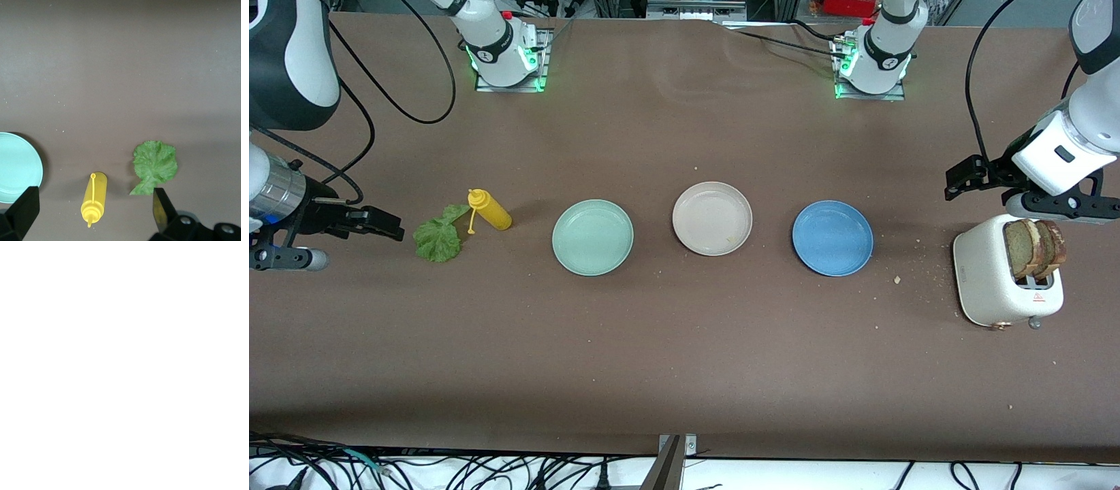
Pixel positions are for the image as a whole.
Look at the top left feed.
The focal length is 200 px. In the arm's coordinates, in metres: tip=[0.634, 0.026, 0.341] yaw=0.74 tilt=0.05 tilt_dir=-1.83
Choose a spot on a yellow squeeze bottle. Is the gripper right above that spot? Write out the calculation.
Yellow squeeze bottle: pixel (93, 197)
Spot straight below the gripper: (110, 125)
Offset right in the image: about -0.032 m
Offset up in the image: about -0.126 m
Image right, in the arm's axes = (cos(yaw), sin(yaw)) = (cos(0.74), sin(0.74)) = (0.738, 0.674)
Image up, in the arm's axes = (-sin(yaw), cos(yaw)) = (-0.674, 0.738)
Move = offset right * image right + offset up * image up = -0.032 * (0.738, 0.674) + (-0.126) * (-0.674, 0.738) = (0.061, -0.115) m
New position = tip + move = (0.634, 0.026) + (0.061, -0.115) = (0.695, -0.089) m
Distance to move = sqrt(0.061^2 + (-0.115)^2) = 0.130 m
Lined up (within 0.02 m)? 0.130 >= 0.02, so no
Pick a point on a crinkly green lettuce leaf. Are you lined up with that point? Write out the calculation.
Crinkly green lettuce leaf: pixel (154, 165)
Spot straight below the gripper: (110, 125)
Offset right in the image: about 0.112 m
Offset up in the image: about -0.105 m
Image right, in the arm's axes = (cos(yaw), sin(yaw)) = (cos(0.74), sin(0.74)) = (0.738, 0.674)
Image up, in the arm's axes = (-sin(yaw), cos(yaw)) = (-0.674, 0.738)
Move = offset right * image right + offset up * image up = 0.112 * (0.738, 0.674) + (-0.105) * (-0.674, 0.738) = (0.153, -0.002) m
New position = tip + move = (0.634, 0.026) + (0.153, -0.002) = (0.787, 0.024) m
Distance to move = sqrt(0.153^2 + (-0.002)^2) = 0.153 m
Lined up (within 0.02 m)? 0.153 >= 0.02, so no
